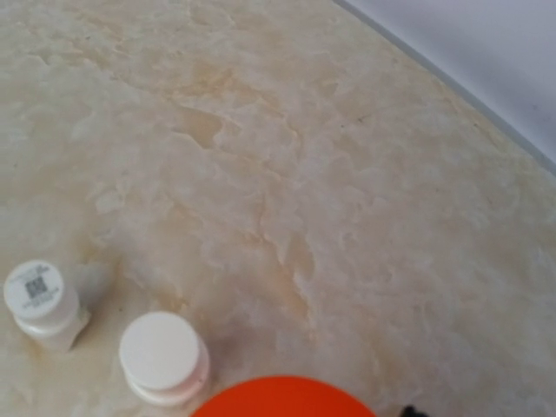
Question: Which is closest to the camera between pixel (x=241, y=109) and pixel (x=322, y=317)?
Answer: Pixel (x=322, y=317).

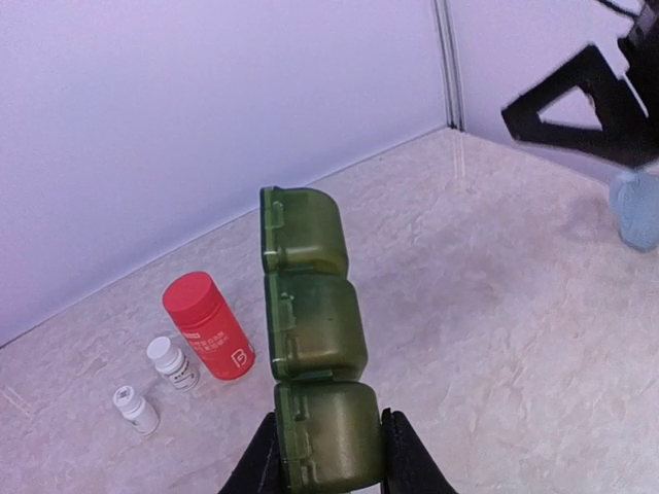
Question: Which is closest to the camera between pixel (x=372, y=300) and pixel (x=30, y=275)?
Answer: Pixel (x=372, y=300).

